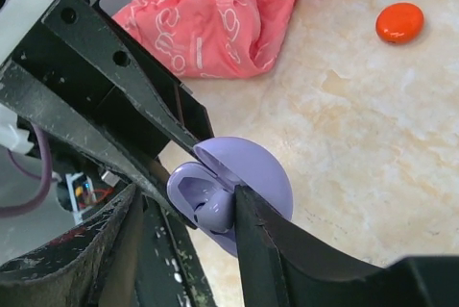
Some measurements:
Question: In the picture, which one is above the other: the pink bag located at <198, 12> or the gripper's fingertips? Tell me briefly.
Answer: In the picture, the pink bag located at <198, 12> is above the gripper's fingertips.

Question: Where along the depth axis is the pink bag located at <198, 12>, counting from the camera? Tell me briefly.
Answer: Maybe 18.7 in.

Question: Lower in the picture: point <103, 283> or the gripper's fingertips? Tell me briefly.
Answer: In the picture, point <103, 283> appears lower than the gripper's fingertips.

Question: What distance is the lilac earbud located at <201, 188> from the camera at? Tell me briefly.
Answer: 6.1 in.

